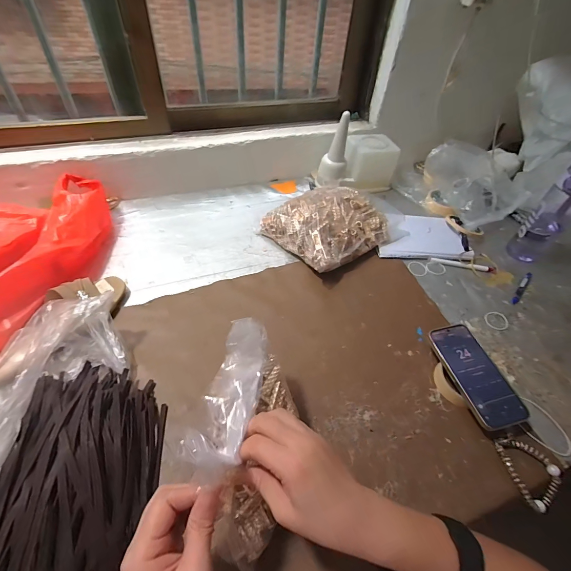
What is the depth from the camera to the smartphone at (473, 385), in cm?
46.8
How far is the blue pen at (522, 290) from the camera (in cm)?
63.7
